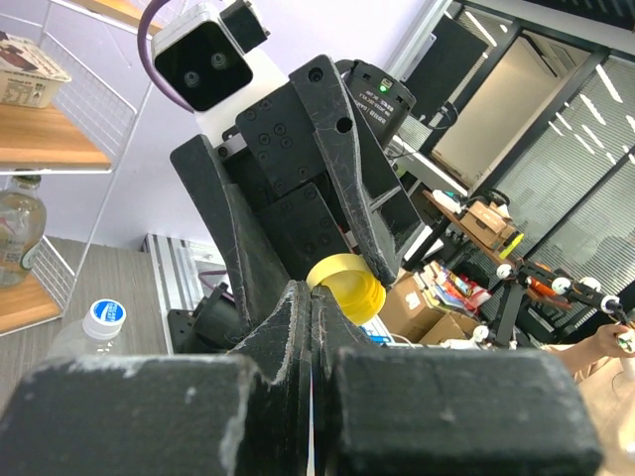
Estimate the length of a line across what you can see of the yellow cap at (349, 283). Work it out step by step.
True size ~ 3.0 cm
Edge pixels: (321, 261), (380, 307)
Size in the image = sqrt((380 - 321)**2 + (307 - 261)**2) = 75 px
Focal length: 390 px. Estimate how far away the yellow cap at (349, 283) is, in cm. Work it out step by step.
Distance from the camera = focal length * true size / size in the image = 390 * 3.0 / 75 = 15.6 cm
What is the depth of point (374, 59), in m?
0.755
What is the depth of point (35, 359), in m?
0.478
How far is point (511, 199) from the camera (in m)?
3.991
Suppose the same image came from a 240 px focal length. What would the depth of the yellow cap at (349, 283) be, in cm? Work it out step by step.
Distance from the camera = focal length * true size / size in the image = 240 * 3.0 / 75 = 9.6 cm
